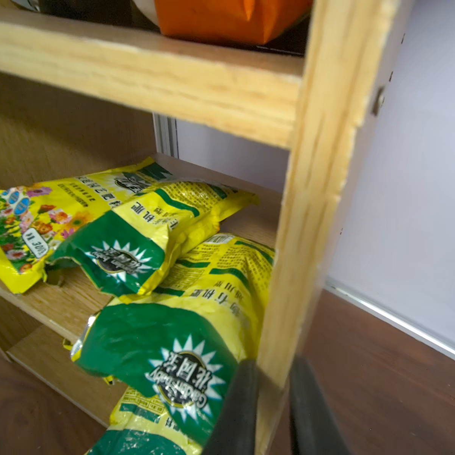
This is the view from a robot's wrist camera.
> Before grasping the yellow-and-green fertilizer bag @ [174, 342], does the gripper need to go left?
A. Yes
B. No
A
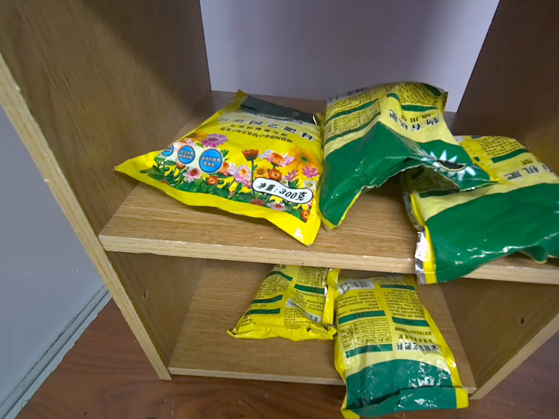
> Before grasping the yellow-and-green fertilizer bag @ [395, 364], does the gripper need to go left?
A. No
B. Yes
A
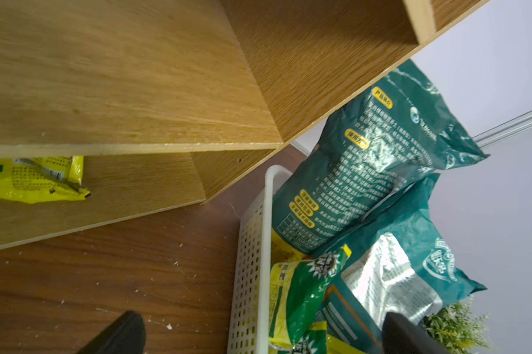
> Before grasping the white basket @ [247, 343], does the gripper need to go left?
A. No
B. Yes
B
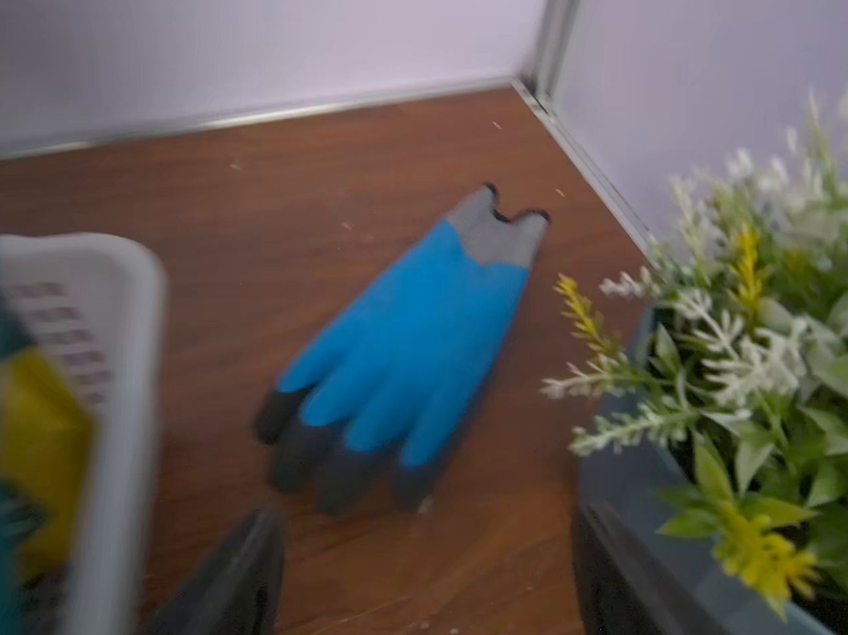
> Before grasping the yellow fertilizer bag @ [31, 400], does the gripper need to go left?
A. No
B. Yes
B
